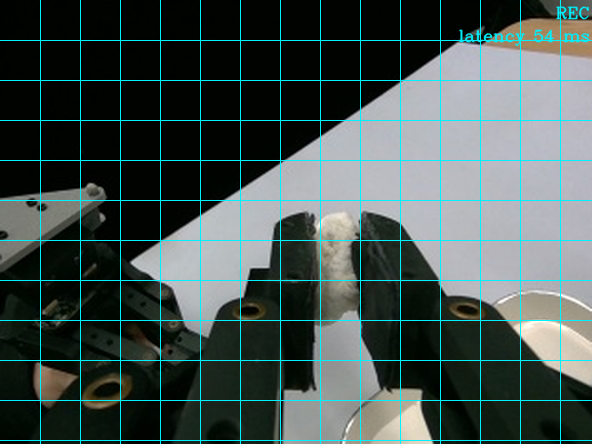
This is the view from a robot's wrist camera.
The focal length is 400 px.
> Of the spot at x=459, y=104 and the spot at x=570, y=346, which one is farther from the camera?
The spot at x=459, y=104
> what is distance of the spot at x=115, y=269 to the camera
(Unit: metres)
0.224 metres
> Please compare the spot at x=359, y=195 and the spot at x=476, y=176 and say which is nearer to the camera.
The spot at x=476, y=176
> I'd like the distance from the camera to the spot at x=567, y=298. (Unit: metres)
0.207 metres
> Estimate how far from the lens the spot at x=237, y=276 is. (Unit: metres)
0.371 metres
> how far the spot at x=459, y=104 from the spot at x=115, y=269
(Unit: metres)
0.358 metres
